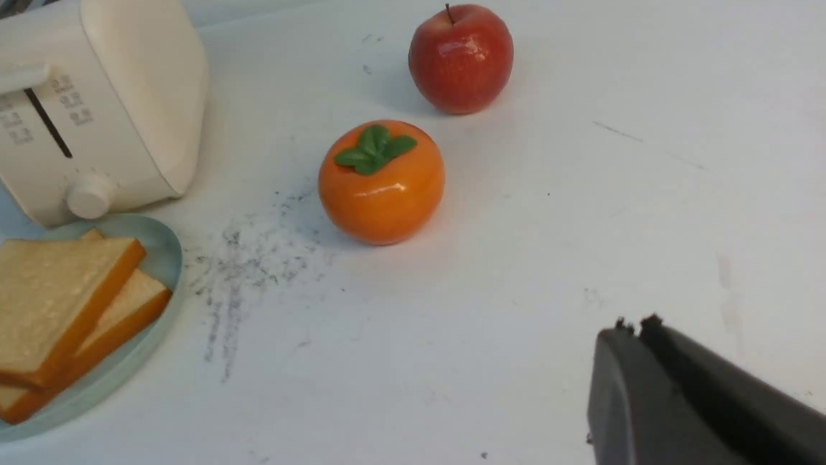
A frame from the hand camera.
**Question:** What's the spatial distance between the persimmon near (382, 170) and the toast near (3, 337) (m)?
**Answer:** 0.248

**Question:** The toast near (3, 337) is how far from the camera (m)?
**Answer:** 0.391

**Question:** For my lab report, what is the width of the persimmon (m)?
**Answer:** 0.081

